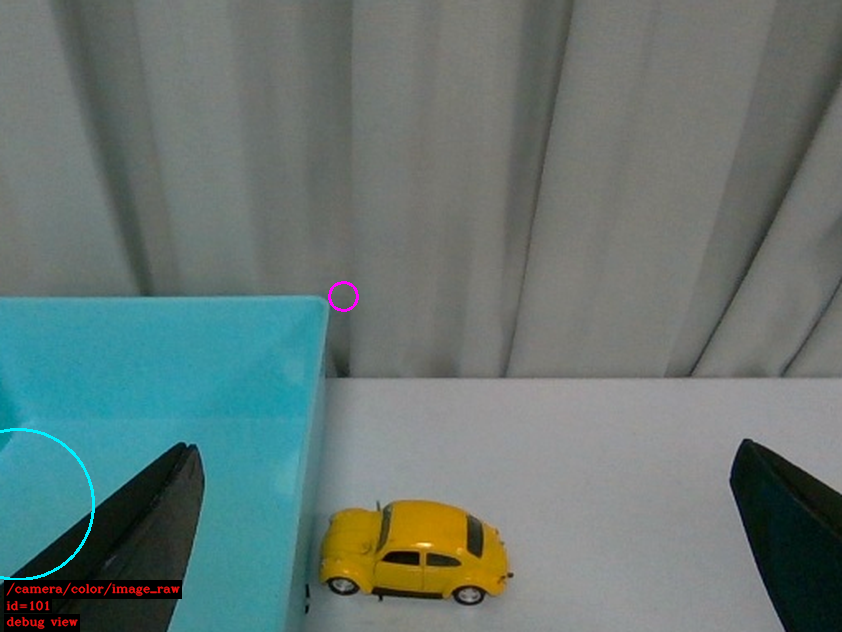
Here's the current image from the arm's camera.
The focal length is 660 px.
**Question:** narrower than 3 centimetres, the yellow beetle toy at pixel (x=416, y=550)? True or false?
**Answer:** false

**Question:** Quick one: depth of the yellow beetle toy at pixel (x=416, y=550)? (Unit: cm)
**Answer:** 34.9

